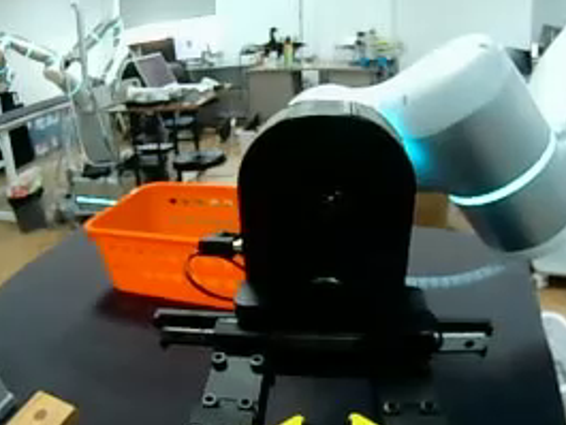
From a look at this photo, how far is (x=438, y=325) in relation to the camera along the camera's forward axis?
17.3 centimetres

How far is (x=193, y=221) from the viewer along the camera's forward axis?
1.985ft

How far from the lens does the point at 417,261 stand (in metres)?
0.558

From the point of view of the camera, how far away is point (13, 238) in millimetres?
2660

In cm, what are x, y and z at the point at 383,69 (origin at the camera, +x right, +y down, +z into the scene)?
(86.9, -128.5, 383.5)

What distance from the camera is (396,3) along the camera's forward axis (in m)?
4.549

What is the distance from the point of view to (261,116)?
4.001m

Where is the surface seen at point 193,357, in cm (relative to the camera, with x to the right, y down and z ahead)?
(-8.7, 13.6, 40.9)

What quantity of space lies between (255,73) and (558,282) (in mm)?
2998

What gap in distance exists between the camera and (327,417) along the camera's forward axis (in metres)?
0.332

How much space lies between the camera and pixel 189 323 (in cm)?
17.9

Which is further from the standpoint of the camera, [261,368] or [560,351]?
[560,351]

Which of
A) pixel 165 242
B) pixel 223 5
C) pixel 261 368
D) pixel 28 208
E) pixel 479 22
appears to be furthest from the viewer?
pixel 223 5

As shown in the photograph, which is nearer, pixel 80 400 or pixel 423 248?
pixel 80 400

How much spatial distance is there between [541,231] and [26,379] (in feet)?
1.580

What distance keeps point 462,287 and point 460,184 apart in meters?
0.238

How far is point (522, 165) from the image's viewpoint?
0.926 ft

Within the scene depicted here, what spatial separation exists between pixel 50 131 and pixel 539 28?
574.6cm

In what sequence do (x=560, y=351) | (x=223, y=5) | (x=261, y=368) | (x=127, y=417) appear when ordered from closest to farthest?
(x=261, y=368) < (x=127, y=417) < (x=560, y=351) < (x=223, y=5)

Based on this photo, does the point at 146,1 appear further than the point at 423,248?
Yes

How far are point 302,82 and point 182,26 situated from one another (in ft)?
7.708

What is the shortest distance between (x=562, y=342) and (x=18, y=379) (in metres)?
1.326

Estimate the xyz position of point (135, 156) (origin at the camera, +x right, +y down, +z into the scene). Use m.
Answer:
(-0.917, -0.353, 2.714)
